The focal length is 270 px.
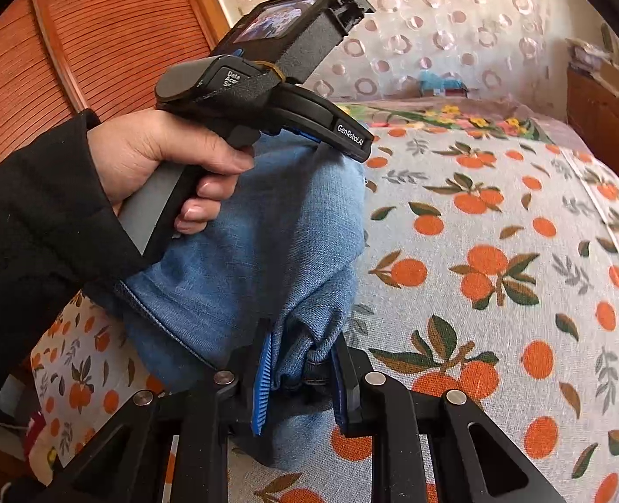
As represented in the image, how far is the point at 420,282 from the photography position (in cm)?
16.5

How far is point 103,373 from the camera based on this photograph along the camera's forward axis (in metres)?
0.180

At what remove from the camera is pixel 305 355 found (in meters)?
0.103

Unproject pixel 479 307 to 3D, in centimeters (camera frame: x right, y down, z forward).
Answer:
(10.3, 3.3, 13.9)

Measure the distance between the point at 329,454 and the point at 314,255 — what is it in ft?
0.335

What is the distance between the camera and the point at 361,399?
0.074m

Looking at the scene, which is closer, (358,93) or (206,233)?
(206,233)

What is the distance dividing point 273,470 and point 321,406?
0.050 metres

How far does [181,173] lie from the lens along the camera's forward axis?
0.465ft

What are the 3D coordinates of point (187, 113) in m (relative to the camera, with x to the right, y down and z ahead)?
(-0.063, -0.073, 0.120)

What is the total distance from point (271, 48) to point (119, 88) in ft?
2.907

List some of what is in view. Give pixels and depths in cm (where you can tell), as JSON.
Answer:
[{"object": "pants", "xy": [257, 246], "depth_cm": 16.7}, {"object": "wooden wall", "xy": [39, 72]}]

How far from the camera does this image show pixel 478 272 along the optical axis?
15.5cm

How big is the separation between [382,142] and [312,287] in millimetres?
254

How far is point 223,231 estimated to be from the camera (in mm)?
177

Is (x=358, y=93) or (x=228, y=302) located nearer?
(x=228, y=302)

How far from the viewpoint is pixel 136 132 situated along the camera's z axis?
10.8 centimetres

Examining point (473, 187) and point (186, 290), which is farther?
point (473, 187)
